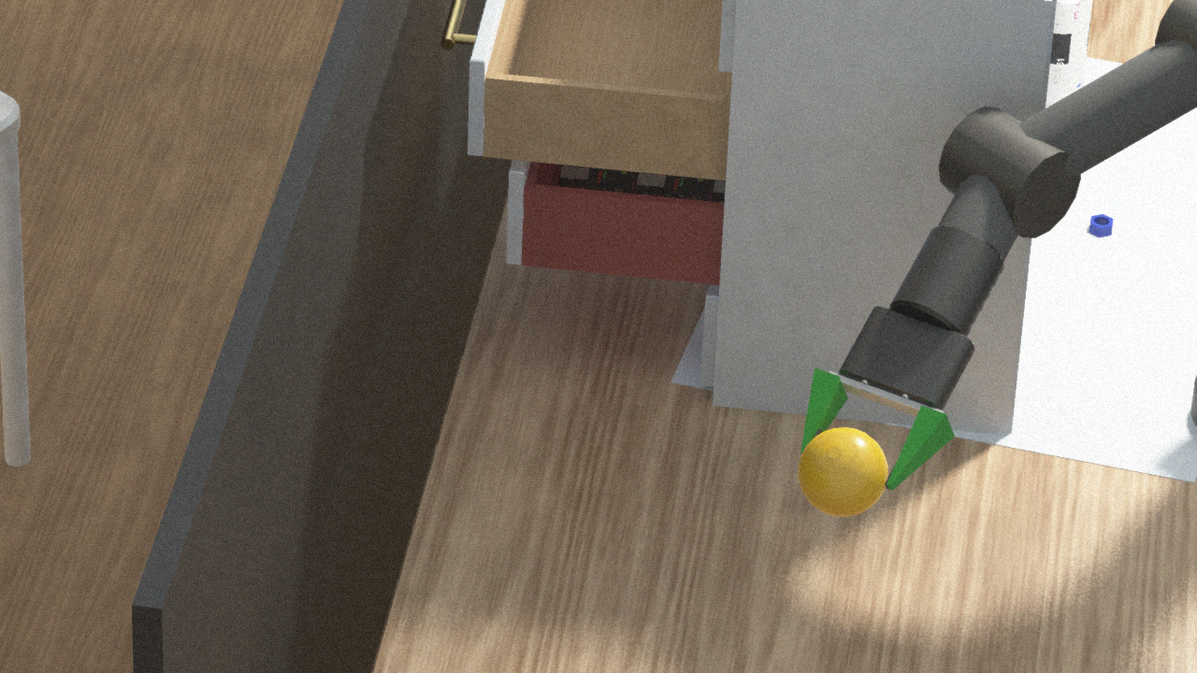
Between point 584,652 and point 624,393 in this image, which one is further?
point 624,393

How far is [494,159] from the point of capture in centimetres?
472.3

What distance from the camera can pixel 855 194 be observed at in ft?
12.746

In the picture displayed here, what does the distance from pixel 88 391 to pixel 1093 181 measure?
1640 millimetres

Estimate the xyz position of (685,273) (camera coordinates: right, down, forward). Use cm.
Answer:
(6.9, -5.0, 396.6)

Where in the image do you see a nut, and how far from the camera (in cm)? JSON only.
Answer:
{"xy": [1101, 225], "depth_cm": 422.8}

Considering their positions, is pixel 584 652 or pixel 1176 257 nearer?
pixel 584 652

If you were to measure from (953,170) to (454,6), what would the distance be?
1.562 feet

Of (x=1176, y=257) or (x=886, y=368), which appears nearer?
(x=886, y=368)

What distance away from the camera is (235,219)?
5870 millimetres

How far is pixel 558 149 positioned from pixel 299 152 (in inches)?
12.40

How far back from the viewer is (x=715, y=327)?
3991 mm

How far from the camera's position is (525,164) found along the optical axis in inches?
155.00

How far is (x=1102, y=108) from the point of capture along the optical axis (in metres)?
3.732

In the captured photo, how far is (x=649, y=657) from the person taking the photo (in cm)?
376.3

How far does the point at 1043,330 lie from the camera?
4120 mm

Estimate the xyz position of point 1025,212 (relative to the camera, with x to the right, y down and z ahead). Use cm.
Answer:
(31.9, -9.2, 373.3)

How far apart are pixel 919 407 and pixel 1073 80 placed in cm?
73.8
